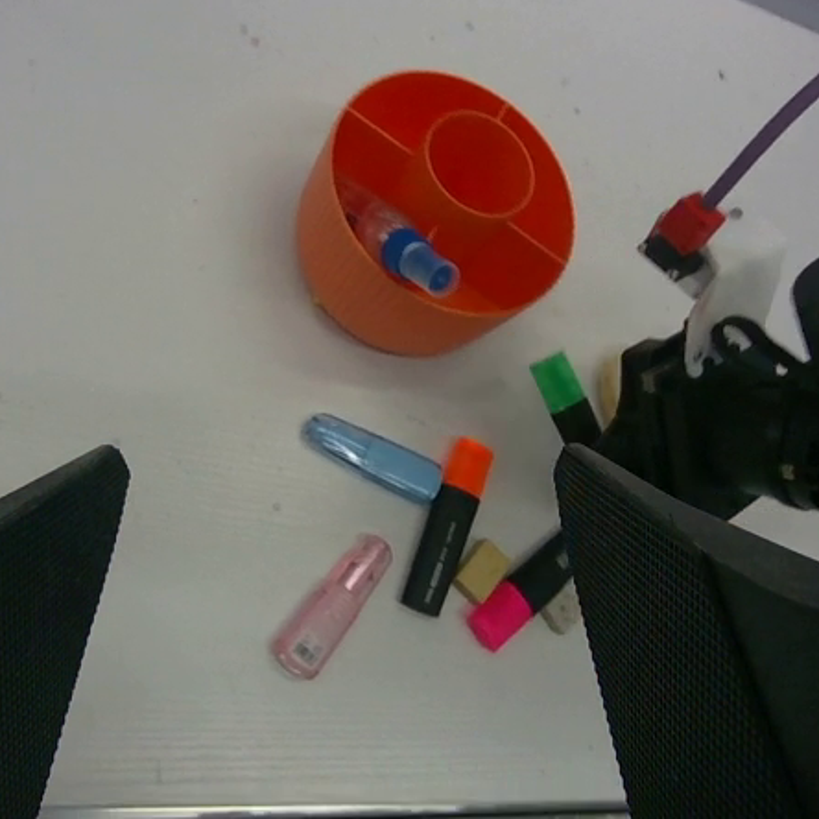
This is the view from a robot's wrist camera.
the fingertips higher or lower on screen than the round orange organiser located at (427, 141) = Lower
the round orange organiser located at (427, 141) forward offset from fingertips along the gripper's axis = 24.5 cm
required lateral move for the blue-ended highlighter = Right
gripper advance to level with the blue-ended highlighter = 15.7 cm
